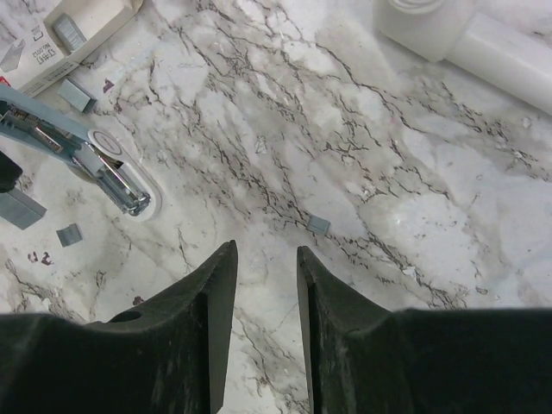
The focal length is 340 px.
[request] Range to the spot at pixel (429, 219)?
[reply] About 20.7 cm
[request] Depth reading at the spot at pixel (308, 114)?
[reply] About 21.2 cm
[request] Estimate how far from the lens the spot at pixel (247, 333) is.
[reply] About 23.2 cm
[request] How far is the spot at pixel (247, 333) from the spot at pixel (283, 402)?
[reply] About 5.5 cm
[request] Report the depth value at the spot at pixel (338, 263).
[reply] About 21.8 cm
